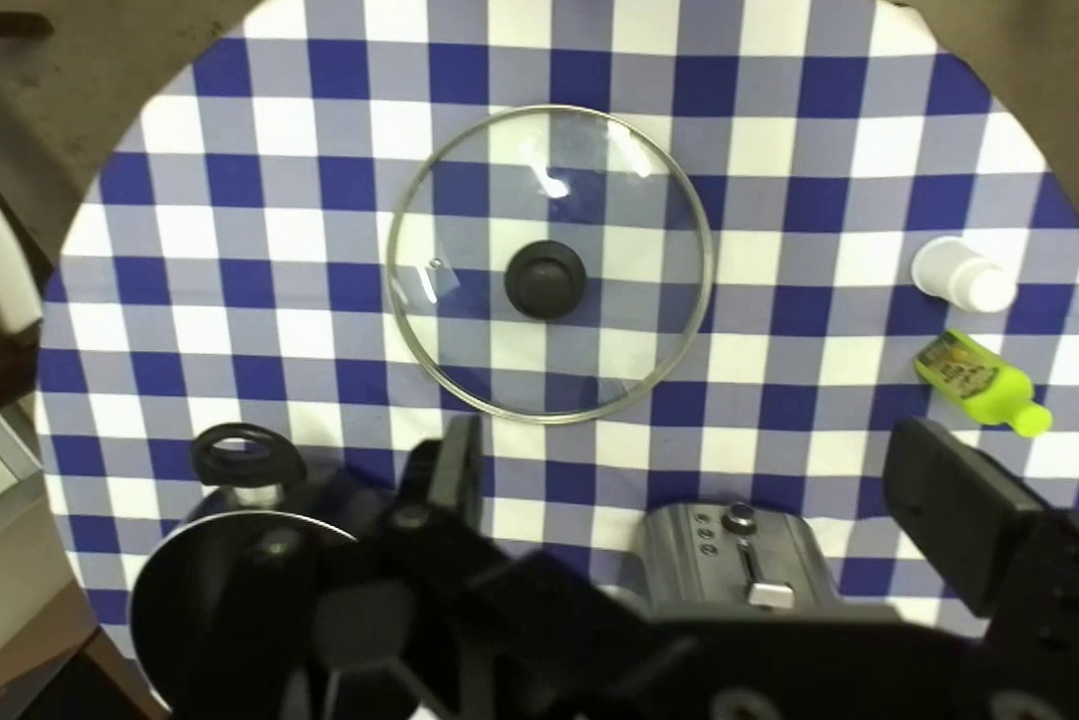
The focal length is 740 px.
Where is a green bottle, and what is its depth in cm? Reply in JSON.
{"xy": [963, 369], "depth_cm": 51.8}
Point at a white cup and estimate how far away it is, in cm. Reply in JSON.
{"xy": [958, 276], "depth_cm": 49.6}
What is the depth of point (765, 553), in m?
0.564
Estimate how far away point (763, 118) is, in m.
0.525
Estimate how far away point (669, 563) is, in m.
0.564
